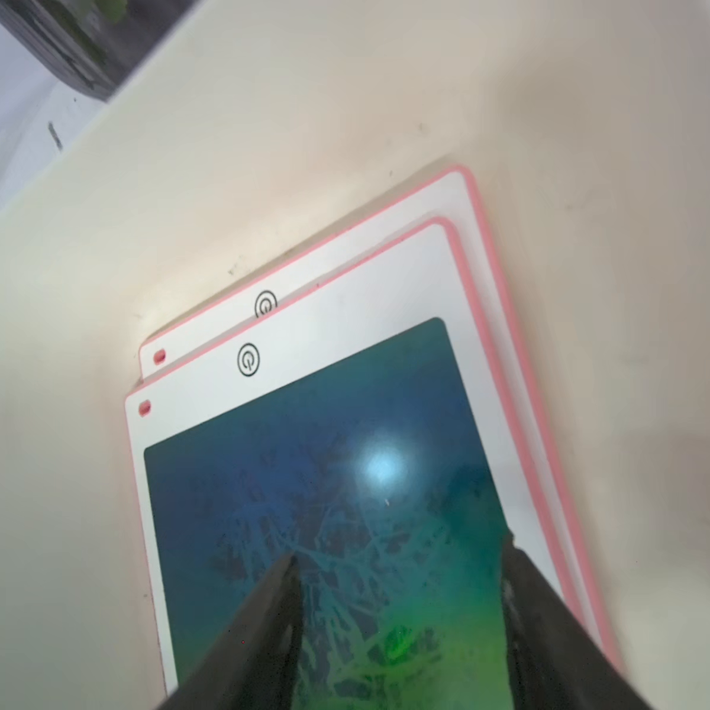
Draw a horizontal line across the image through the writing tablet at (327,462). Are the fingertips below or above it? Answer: Below.
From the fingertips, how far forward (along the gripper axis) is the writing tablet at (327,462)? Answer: 6.3 cm.
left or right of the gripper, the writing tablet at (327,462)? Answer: Left.
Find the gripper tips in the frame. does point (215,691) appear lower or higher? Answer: Lower.
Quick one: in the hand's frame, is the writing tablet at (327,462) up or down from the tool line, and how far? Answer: 2.4 cm down.
